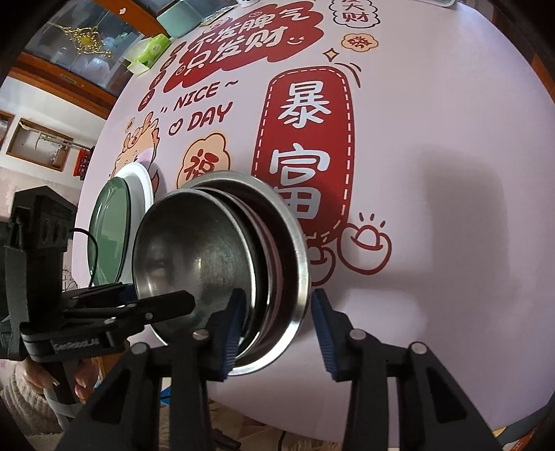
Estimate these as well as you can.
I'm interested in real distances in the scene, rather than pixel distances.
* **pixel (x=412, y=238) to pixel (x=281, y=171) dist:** 0.126 m.
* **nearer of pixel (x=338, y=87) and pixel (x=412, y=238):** Pixel (x=412, y=238).
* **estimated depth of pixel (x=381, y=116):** 0.157 m.
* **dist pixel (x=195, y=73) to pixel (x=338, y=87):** 0.275 m.
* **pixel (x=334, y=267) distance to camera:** 0.161 m.
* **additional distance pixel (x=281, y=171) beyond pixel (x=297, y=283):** 0.067 m.
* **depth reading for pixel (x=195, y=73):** 0.276 m.
